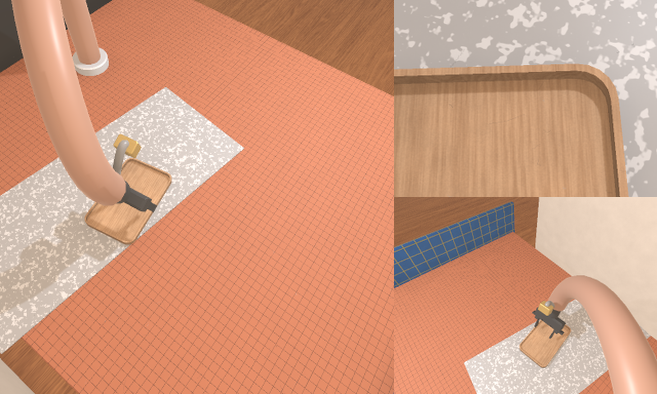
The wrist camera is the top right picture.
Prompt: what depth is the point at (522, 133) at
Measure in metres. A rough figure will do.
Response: It's about 0.18 metres away.

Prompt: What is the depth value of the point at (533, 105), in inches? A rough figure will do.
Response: 7 inches, roughly.

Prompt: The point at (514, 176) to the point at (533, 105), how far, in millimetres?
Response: The distance is about 32 millimetres.

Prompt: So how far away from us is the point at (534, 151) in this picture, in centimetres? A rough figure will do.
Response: The point at (534, 151) sits about 18 centimetres away.

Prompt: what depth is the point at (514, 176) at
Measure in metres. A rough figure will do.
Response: It's roughly 0.17 metres from the lens.

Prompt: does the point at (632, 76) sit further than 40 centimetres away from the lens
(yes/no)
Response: No.

